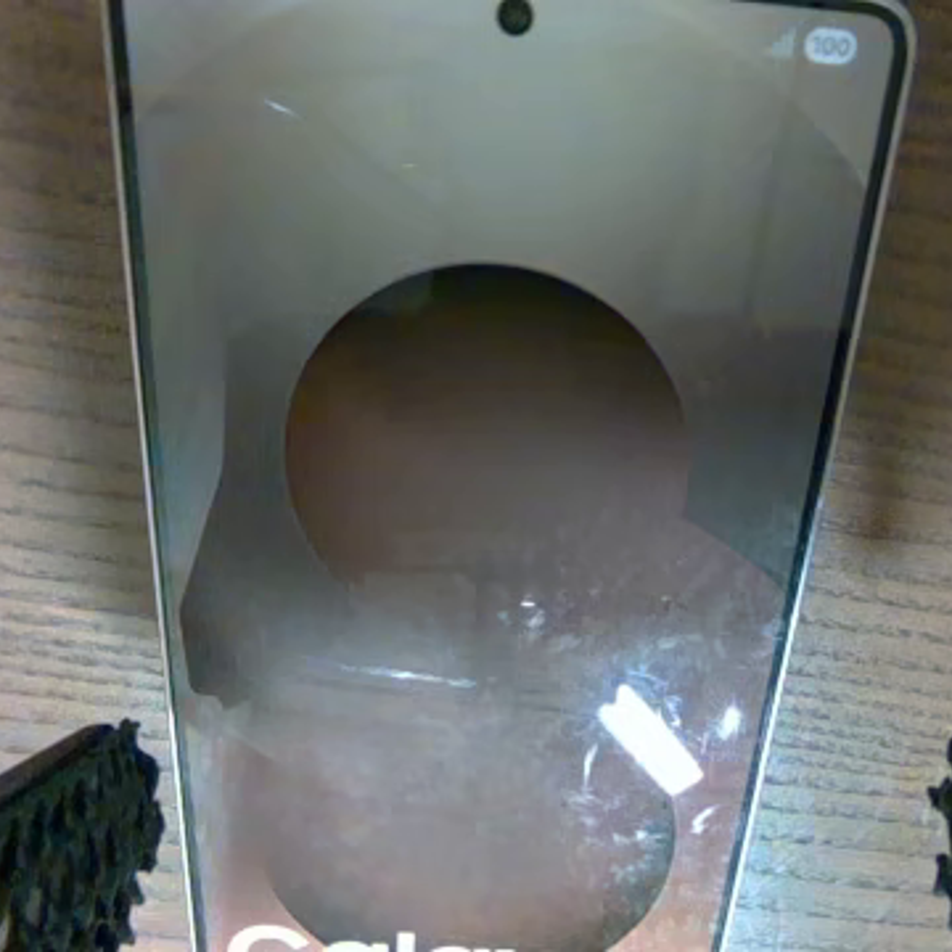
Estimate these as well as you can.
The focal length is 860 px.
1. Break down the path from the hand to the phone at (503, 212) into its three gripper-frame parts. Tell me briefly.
You'd move 6 mm left, 57 mm up and 23 mm forward.
